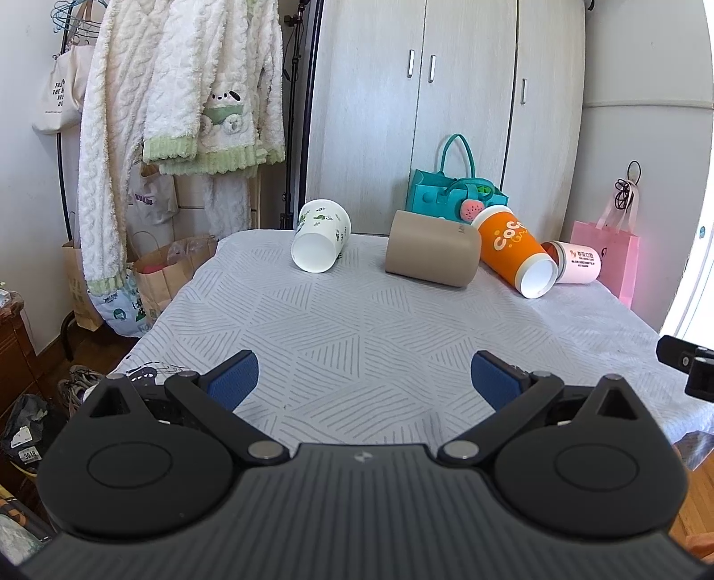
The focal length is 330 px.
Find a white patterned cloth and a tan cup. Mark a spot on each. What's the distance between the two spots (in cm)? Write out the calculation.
White patterned cloth: at (365, 353), depth ≈ 26.0 cm
Tan cup: at (427, 248), depth ≈ 36.7 cm
Gap in the image plane ≈ 11.6 cm
Depth gap = 36.7 - 26.0 = 10.7 cm
Straight-line distance = √(gap in the image plane² + depth gap²) = √(11.6² + 10.7²) = 15.8 cm
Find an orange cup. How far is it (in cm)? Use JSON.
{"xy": [509, 248], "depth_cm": 40.2}
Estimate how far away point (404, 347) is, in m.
0.272
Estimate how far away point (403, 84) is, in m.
0.950
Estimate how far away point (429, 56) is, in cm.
91.0
